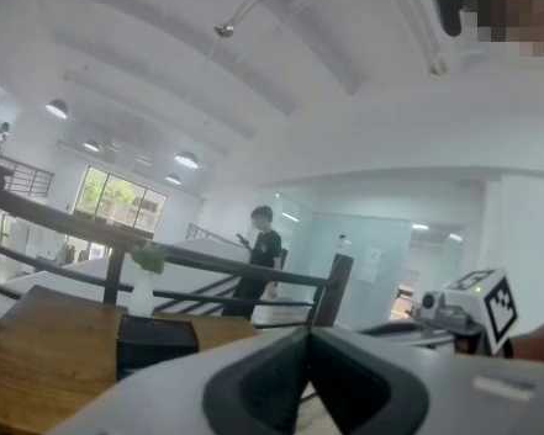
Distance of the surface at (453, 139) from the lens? 107.4 cm or so.
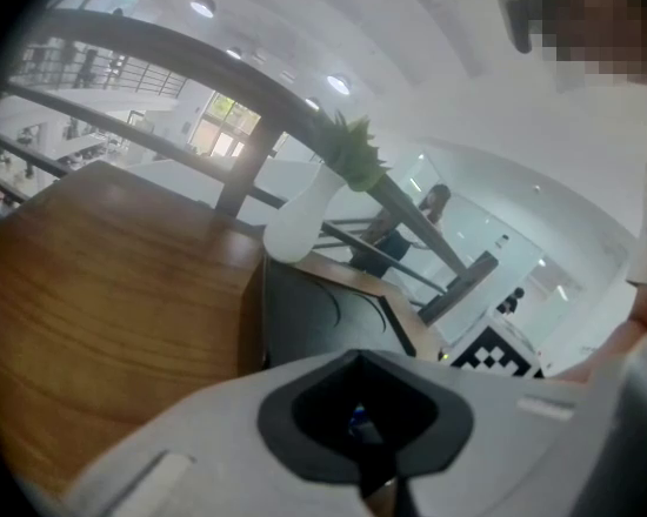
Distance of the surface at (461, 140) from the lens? 150.3 cm or so.
